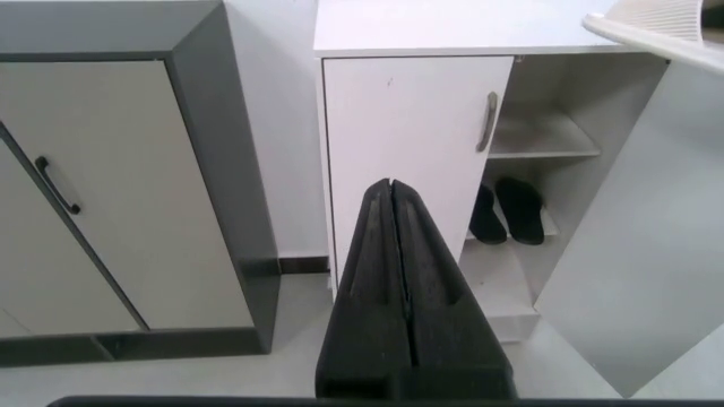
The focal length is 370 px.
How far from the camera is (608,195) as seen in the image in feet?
2.316

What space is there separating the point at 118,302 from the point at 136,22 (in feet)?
1.997

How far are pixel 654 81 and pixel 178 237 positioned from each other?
0.865 m

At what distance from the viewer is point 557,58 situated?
0.823 metres

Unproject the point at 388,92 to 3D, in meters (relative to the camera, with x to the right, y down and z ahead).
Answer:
(0.043, -0.168, 0.533)

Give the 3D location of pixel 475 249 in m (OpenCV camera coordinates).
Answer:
(0.354, 0.121, 1.129)

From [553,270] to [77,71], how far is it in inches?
38.74

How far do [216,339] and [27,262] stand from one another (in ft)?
1.474

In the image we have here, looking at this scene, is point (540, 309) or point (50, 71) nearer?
point (50, 71)

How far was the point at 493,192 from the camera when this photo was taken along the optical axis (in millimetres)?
988

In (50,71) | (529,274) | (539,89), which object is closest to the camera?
(50,71)

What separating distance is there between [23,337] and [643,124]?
1.439 m

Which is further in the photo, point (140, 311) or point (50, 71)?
point (140, 311)

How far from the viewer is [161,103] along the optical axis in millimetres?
524

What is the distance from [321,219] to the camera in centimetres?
112.7

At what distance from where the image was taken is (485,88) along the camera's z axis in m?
0.541

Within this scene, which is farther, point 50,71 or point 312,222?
point 312,222

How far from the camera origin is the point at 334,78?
513 millimetres

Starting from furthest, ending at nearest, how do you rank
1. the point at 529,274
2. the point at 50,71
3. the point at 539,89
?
the point at 529,274 → the point at 539,89 → the point at 50,71

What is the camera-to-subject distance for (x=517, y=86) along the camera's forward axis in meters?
0.863

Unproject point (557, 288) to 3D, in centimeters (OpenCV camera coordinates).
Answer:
(47.6, 19.0, 88.8)

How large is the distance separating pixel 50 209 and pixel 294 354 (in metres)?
0.684

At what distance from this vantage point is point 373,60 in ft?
1.642
